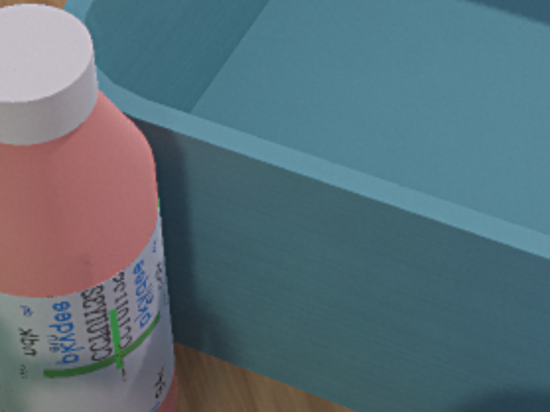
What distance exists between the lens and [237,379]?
48.0 centimetres

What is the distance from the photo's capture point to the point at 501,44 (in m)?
0.559

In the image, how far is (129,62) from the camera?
1.598ft

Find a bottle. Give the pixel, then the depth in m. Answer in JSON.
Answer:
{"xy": [54, 251], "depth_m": 0.392}

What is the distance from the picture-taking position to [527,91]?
545 mm

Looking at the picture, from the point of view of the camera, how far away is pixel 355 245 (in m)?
0.422

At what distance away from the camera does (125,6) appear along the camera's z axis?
47.3 cm

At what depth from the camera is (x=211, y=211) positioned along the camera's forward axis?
1.437 feet
